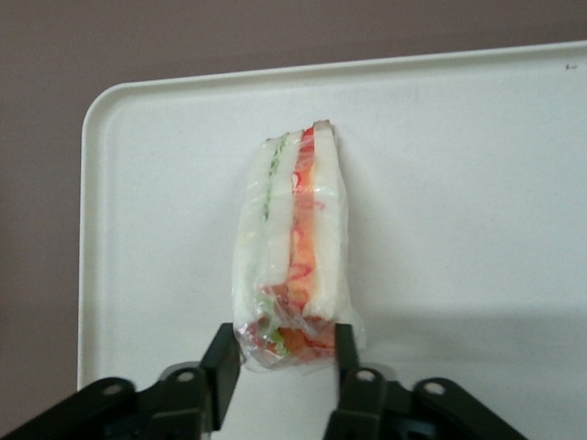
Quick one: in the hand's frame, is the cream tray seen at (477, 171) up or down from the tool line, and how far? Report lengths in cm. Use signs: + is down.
-6.6
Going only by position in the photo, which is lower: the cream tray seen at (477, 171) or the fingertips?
the fingertips
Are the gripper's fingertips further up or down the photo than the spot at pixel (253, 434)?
up
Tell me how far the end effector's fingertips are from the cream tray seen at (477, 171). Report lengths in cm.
15.7
